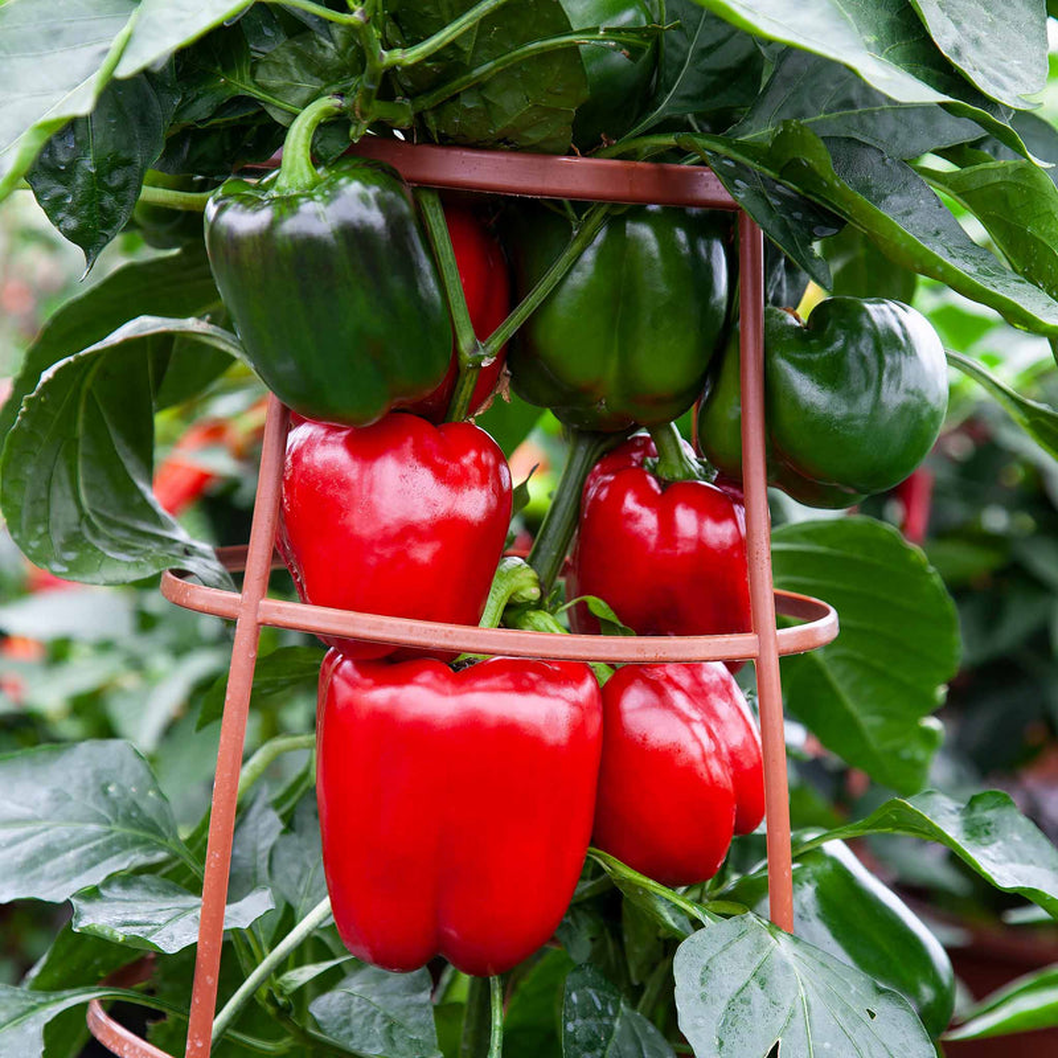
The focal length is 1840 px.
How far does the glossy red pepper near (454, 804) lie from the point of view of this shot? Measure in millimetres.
601 millimetres.
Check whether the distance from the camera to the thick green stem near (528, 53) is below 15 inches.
No.
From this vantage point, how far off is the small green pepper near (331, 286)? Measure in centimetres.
55.0 centimetres.
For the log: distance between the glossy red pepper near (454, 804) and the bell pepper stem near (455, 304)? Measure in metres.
0.162 metres.
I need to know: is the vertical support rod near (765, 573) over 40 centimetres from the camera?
Yes.
